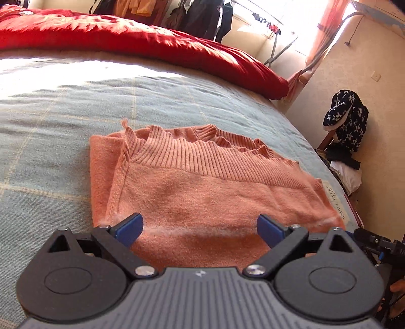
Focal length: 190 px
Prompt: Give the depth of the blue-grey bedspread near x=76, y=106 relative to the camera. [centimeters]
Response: Roughly 26.1 cm.

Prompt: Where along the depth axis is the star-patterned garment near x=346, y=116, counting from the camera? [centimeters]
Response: Approximately 97.2 cm.

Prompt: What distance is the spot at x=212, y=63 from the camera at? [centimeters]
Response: I'd estimate 68.8 cm.

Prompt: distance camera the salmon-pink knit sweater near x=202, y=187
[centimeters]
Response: The depth is 22.7 cm.

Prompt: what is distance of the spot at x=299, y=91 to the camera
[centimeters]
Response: That's 173.6 cm.

